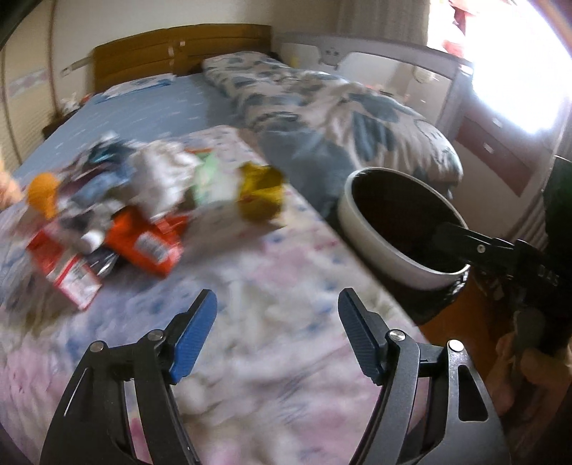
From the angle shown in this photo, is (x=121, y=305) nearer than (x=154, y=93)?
Yes

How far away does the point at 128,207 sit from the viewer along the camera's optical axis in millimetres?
151

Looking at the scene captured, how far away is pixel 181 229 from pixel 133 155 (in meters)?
0.085

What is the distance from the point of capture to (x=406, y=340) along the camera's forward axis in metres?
0.066

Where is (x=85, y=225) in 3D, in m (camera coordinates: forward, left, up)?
(0.122, 0.146, 0.007)

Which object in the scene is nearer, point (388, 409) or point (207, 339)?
point (388, 409)

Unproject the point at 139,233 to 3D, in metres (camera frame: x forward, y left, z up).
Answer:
(0.158, 0.112, 0.001)

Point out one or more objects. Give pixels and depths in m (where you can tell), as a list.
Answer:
- yellow wrapper [261, 196]: 0.185 m
- bin [361, 221]: 0.210 m
- wooden headboard [178, 49]

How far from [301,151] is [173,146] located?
234mm

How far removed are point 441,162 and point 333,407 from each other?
552mm

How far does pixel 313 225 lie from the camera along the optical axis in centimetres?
22.0

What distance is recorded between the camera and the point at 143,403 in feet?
0.129

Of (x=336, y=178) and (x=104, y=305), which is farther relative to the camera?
(x=336, y=178)

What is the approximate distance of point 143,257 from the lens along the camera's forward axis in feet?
0.513

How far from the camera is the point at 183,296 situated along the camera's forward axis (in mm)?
157

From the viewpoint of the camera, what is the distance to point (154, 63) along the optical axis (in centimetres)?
133.4

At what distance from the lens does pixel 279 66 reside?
126.6 cm

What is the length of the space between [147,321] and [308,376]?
0.403 ft
